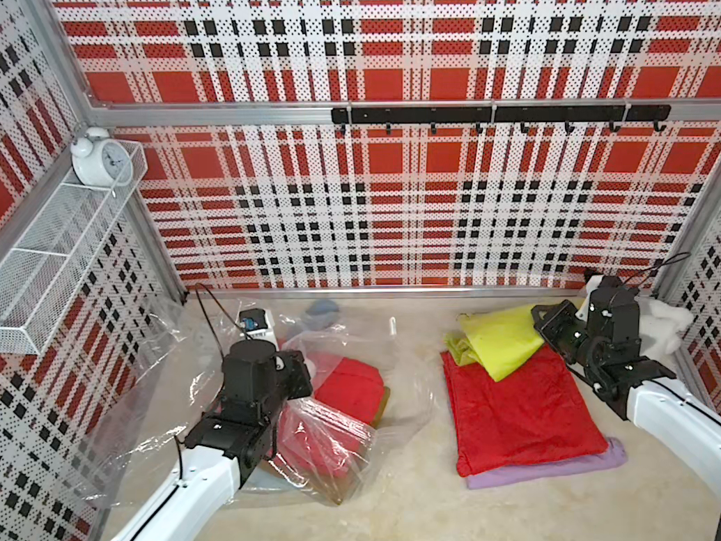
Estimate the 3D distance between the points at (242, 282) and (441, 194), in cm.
53.9
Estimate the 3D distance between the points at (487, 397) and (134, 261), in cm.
80.8
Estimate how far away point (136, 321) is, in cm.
110.2
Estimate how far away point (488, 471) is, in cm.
90.4
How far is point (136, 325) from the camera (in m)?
1.11
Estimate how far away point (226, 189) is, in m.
1.06
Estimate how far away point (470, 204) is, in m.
1.11
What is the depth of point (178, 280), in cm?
124.7
